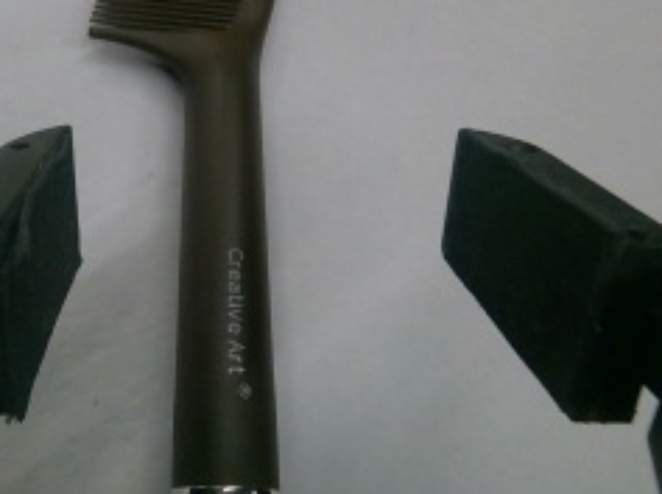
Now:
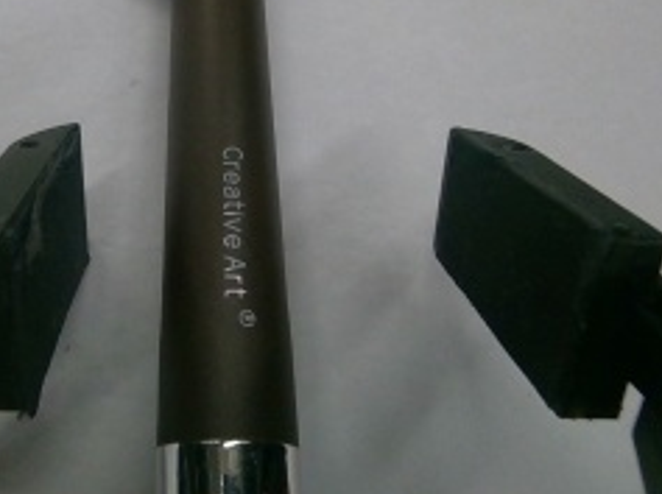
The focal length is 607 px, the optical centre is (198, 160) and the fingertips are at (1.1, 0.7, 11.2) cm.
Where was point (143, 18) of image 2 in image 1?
[159, 115]
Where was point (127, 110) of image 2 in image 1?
[143, 199]
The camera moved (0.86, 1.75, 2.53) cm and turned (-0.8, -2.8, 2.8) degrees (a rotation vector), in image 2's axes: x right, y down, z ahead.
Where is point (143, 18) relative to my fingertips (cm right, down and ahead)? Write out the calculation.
In image 1: (159, 115)
Lens distortion: small
With the camera's turn undone = (159, 115) rotated by (0.8, 2.8, -2.8) degrees = (186, 108)
Disparity in y = 108 - 18 = 90 px
Pixels from centre = 108 - 160 = -52 px
Depth = (focal length · move down - pixels from centre · move ahead) / disparity = (607 · 1.75 - (-52) · 2.53) / 90 = (1062.25 - (-131.56)) / 90 = 1193.81 / 90 = 13.3 cm
Right of the camera = (x - centre x) · depth / focal length = (143 - 198) · 13.3 / 607 = -1.2 cm
Down from the camera = (y - centre y) · depth / focal length = (18 - 160) · 13.3 / 607 = -3.1 cm
From the fingertips = (right, down, depth) - fingertips = (-1.2, -3.1, 13.3) - (1.1, 0.7, 11.2) = (-2.3, -3.8, 2.1) cm
Between the fingers? no
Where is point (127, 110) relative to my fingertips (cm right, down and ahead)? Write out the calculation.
In image 1: (143, 199)
Lens distortion: small
With the camera's turn undone = (143, 199) rotated by (0.8, 2.8, -2.8) degrees = (175, 192)
Disparity in y = 192 - 110 = 82 px
Pixels from centre = 192 - 160 = 32 px
Depth = (focal length · move down - pixels from centre · move ahead) / disparity = (607 · 1.75 - 32 · 2.53) / 82 = (1062.25 - 80.96) / 82 = 981.29 / 82 = 12.0 cm
Right of the camera = (x - centre x) · depth / focal length = (127 - 198) · 12.0 / 607 = -1.4 cm
Down from the camera = (y - centre y) · depth / focal length = (110 - 160) · 12.0 / 607 = -1.0 cm
From the fingertips = (right, down, depth) - fingertips = (-1.4, -1.0, 12.0) - (1.1, 0.7, 11.2) = (-2.5, -1.7, 0.8) cm
Between the fingers? maybe
